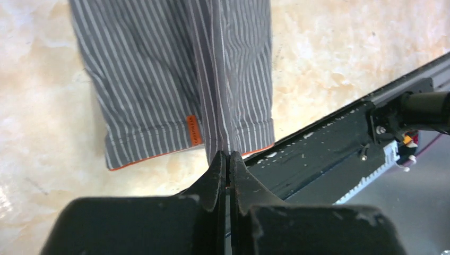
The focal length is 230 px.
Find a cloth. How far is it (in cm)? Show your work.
Position in the image: (177, 53)
Opposite edges: (94, 84), (270, 79)
Span in the image = sqrt((270 - 94)**2 + (84 - 79)**2) = 176 px
Actual span ~ 17.7 cm
Distance from the camera = focal length * actual span / span in the image = 230 * 17.7 / 176 = 23.1 cm
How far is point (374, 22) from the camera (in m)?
0.352
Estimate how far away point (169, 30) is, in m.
0.209
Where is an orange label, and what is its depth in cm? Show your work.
Position in the image: (192, 125)
Opposite edges: (190, 115), (197, 144)
Span in the image = sqrt((197 - 190)**2 + (144 - 115)**2) = 30 px
Actual span ~ 2.9 cm
Distance from the camera = focal length * actual span / span in the image = 230 * 2.9 / 30 = 22.2 cm
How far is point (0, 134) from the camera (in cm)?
16.3
